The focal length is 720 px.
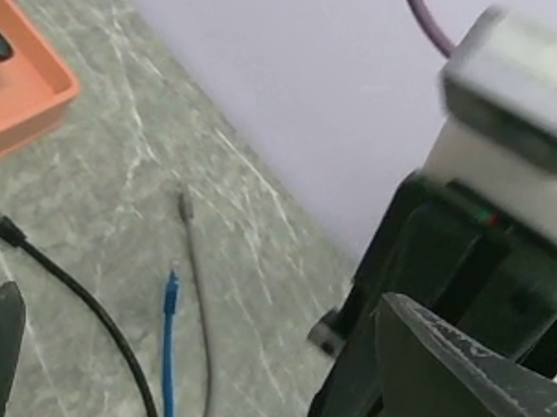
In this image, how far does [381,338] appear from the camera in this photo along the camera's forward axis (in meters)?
0.146

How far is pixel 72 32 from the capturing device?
70.4 cm

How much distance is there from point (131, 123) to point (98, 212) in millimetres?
138

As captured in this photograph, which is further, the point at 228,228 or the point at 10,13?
the point at 228,228

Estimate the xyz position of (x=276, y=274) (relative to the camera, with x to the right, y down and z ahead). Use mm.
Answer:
(-3, 66, 718)

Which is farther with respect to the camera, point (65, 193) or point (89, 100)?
point (89, 100)

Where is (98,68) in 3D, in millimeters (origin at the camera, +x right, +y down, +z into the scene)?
(-178, -137, 699)

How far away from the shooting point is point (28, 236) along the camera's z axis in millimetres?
502

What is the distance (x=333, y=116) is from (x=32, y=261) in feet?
1.493

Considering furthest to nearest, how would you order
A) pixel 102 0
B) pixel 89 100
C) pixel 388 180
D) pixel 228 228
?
pixel 388 180, pixel 102 0, pixel 228 228, pixel 89 100

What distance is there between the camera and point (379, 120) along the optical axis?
83.8cm

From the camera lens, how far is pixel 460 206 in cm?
22.5

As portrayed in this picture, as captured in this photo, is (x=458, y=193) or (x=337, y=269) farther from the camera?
(x=337, y=269)

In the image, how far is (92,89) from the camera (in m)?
0.671

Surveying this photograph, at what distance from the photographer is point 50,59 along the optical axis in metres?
0.585

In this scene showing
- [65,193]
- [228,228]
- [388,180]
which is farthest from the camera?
[388,180]

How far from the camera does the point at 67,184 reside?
564mm

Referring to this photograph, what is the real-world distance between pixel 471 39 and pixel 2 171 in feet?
1.351

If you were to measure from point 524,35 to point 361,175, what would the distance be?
675mm

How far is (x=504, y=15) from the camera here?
19.5cm

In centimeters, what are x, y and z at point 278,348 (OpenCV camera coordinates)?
(-0.1, 12.5, 64.5)

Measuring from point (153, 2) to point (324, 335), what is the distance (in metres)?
0.680

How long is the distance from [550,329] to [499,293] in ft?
0.112
